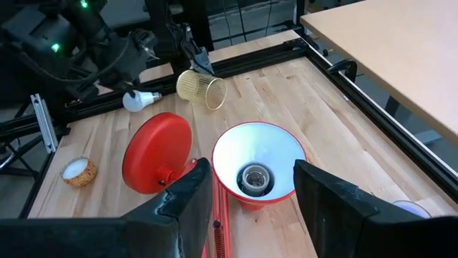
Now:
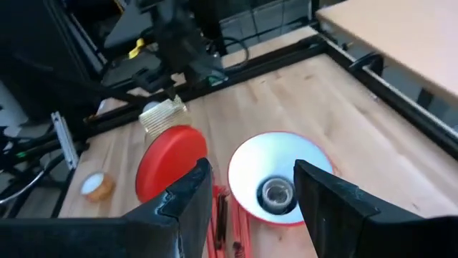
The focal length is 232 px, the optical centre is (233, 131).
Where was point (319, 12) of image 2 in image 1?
[303, 18]
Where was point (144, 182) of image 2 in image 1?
[131, 163]
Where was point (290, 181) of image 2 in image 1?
[269, 169]
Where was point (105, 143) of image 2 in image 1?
[87, 129]
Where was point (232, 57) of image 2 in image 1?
[220, 53]
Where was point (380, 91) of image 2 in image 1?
[352, 94]
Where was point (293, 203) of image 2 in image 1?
[269, 187]
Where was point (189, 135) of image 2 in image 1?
[176, 122]
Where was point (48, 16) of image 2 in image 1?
out of view
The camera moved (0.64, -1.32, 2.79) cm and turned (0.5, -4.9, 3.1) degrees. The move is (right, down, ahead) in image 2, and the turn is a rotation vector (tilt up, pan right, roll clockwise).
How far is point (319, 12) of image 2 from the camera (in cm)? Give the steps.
In image 1: (303, 18)
Lens distortion: small
With the camera's turn undone = (303, 18) rotated by (-0.5, 4.9, -3.1) degrees = (318, 13)
Parallax in x = 318 − 319 = -1 px, too small to triangulate
Estimated depth ≈ 89.6 cm
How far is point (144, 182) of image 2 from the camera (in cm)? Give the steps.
In image 1: (131, 163)
Lens distortion: small
With the camera's turn undone = (131, 163) rotated by (-0.5, 4.9, -3.1) degrees = (156, 169)
Parallax in y = 169 − 182 = -13 px
Pixels from centre = 169 − 131 = 38 px
Depth = (focal length × move down − pixels from centre × move ahead) ÷ parallax = (232 × (-1.32) − 38 × 2.79) ÷ (-13) = (-306.24 − 106.02) ÷ (-13) = -412.26 ÷ (-13) = 31.7 cm
